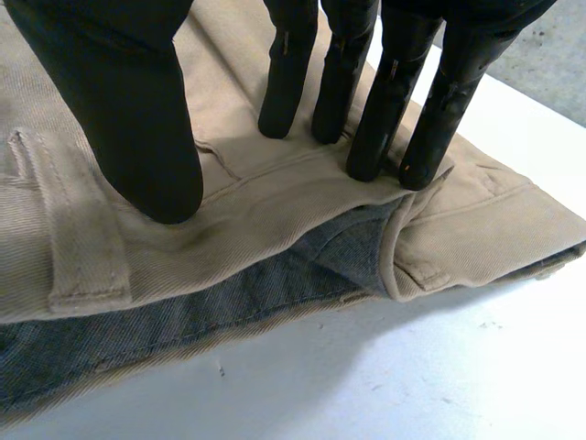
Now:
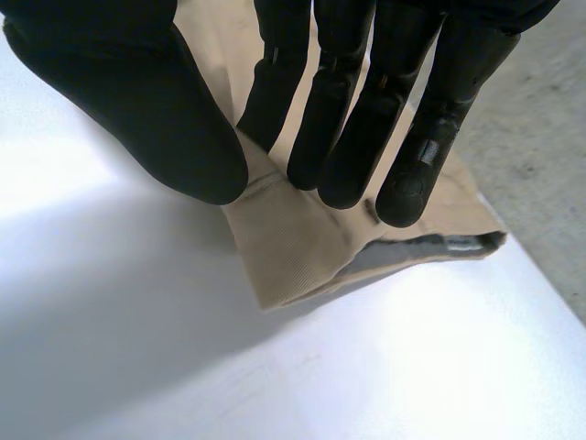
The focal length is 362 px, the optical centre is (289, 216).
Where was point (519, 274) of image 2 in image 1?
[569, 138]
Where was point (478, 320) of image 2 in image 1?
[547, 191]
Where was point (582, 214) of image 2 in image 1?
out of view
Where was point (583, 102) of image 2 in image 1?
out of view
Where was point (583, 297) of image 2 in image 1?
out of view
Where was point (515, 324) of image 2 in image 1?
[584, 183]
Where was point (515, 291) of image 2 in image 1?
[571, 154]
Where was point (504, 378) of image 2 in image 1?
out of view
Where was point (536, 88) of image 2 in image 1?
out of view
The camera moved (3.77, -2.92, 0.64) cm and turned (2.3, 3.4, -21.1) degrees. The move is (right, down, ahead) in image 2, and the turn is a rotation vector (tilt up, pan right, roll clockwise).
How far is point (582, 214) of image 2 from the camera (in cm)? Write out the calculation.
In image 1: out of view, so can't triangulate
Depth ≈ 51.3 cm
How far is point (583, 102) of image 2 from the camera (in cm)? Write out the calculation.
In image 1: out of view, so can't triangulate
Depth ≈ 49.8 cm
